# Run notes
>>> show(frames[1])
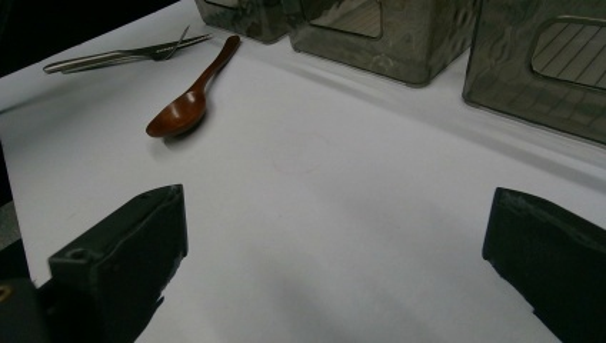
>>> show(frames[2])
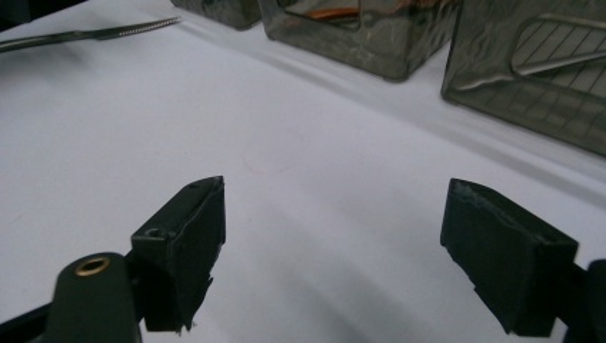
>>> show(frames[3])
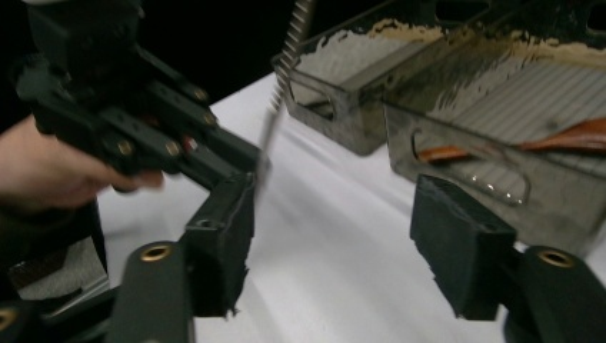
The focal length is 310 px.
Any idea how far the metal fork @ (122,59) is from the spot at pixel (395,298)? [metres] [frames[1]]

0.419 m

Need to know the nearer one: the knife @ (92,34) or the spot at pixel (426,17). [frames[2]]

the spot at pixel (426,17)

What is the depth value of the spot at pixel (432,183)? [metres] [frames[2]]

0.160 m

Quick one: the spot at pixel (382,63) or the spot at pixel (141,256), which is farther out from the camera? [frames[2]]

the spot at pixel (382,63)

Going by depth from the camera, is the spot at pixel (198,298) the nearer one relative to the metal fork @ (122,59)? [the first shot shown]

yes

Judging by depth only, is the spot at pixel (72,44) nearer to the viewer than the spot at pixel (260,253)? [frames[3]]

yes

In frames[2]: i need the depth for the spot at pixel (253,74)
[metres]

0.252 m

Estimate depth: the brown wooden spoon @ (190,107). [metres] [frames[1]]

0.255 m

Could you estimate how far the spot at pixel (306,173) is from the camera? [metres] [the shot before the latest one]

0.178 m

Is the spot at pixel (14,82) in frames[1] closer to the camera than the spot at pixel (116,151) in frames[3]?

no

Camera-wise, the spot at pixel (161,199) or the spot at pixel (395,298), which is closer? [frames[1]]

the spot at pixel (161,199)

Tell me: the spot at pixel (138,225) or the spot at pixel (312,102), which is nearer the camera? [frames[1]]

the spot at pixel (138,225)

